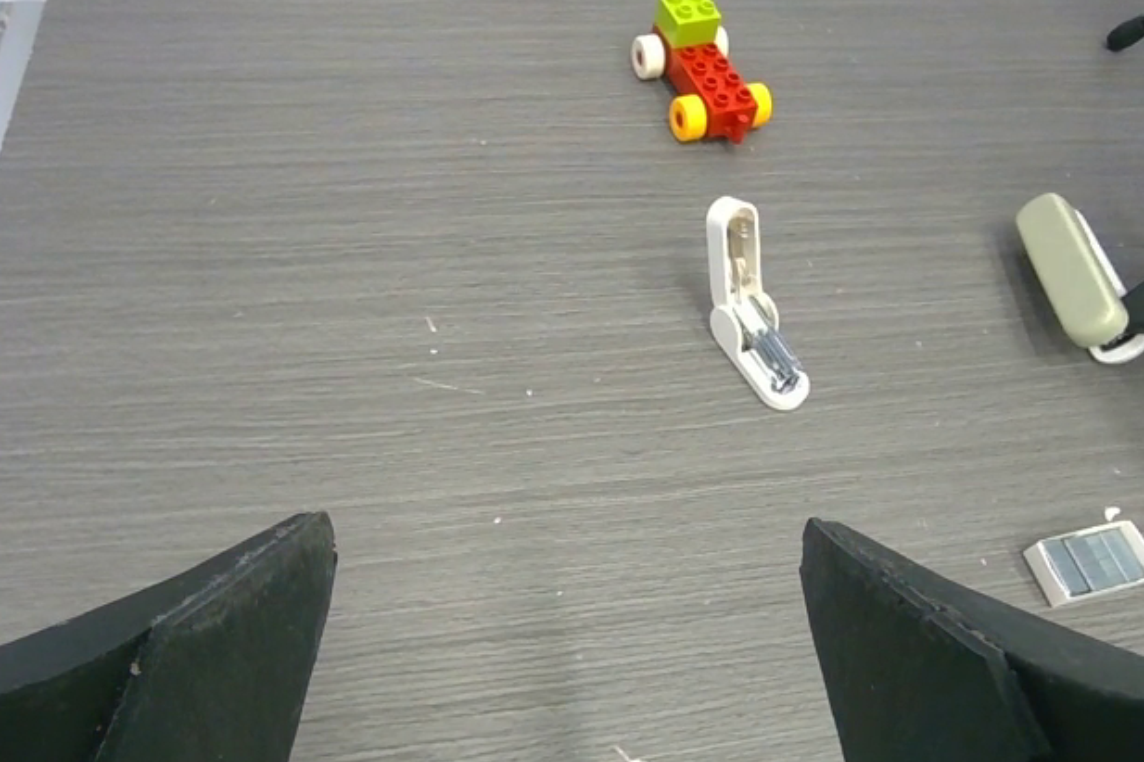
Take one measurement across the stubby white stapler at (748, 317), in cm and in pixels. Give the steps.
Physical size ≈ 11.0 cm
Edges: (713, 203), (776, 409)
Apparent size = sqrt((776 - 713)^2 + (409 - 203)^2) = 215 px
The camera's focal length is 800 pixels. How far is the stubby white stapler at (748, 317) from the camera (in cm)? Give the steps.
Distance = focal length * physical size / apparent size = 800 * 11.0 / 215 = 40.9 cm
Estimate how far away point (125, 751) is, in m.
0.08
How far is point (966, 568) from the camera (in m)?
0.39
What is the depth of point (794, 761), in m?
0.34
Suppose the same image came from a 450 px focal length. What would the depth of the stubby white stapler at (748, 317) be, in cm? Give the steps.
Distance = focal length * physical size / apparent size = 450 * 11.0 / 215 = 23.0 cm
